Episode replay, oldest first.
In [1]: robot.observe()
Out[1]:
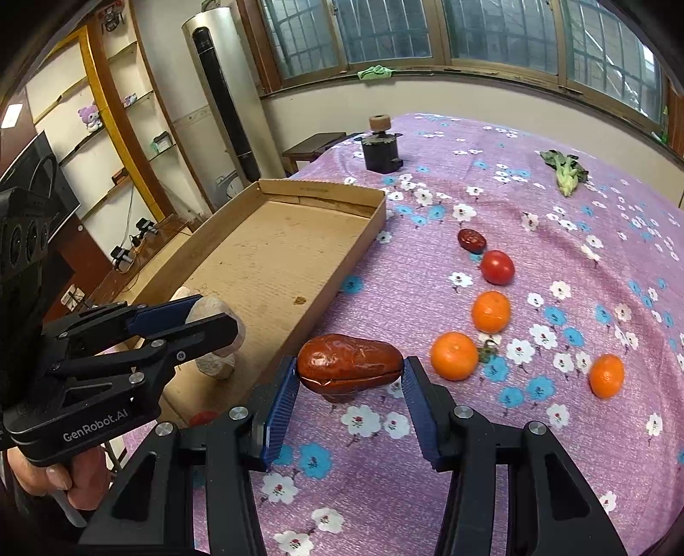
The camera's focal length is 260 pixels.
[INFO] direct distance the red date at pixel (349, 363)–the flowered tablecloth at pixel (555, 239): 25.8 centimetres
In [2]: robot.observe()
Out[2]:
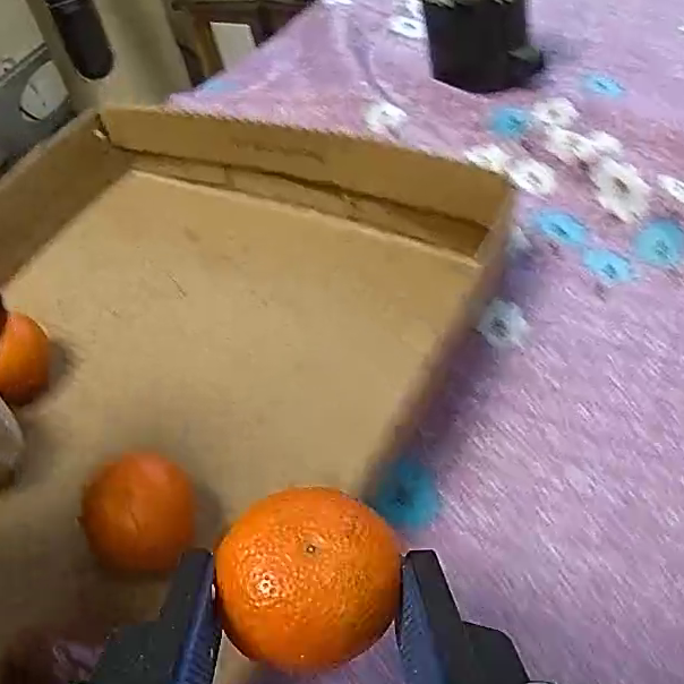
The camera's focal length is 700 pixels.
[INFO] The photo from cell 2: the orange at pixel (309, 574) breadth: 3.0 centimetres
